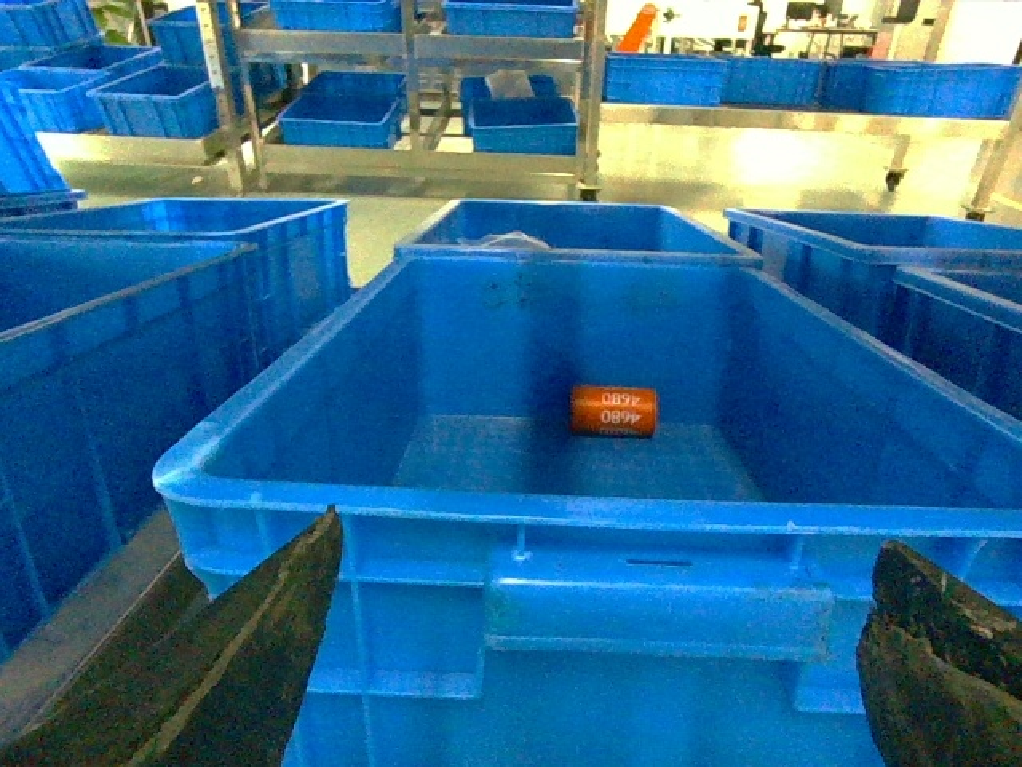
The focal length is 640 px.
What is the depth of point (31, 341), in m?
0.335
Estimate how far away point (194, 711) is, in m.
0.065
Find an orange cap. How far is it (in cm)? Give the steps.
Pixel: (612, 409)
Edges: (570, 410), (656, 413)
Span in pixels = sqrt((656 - 570)^2 + (413 - 410)^2) = 86 px
True span: about 7.7 cm
Distance = focal length * true span / span in pixels = 640 * 7.7 / 86 = 57.3 cm
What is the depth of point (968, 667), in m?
0.080
